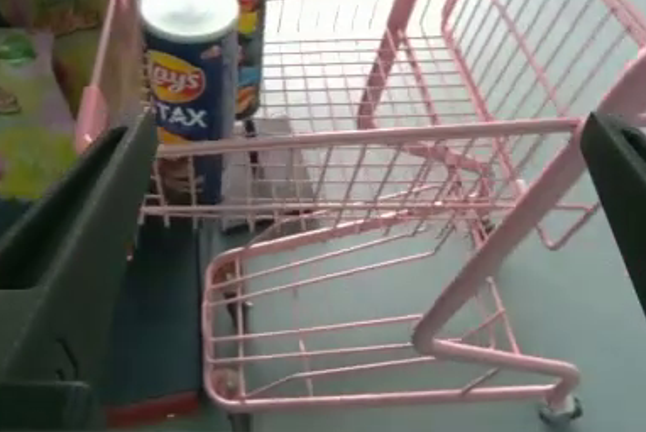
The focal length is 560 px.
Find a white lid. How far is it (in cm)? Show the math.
Location: (188, 9)
Opposite edges: (141, 11), (237, 11)
Apparent size = 237 - 141 = 96 px
Actual size ≈ 6.4 cm
Depth = focal length × actual size / apparent size = 560 × 6.4 / 96 = 37.3 cm
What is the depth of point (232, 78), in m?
0.416
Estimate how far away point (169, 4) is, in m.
0.381
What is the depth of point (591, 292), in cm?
112.7
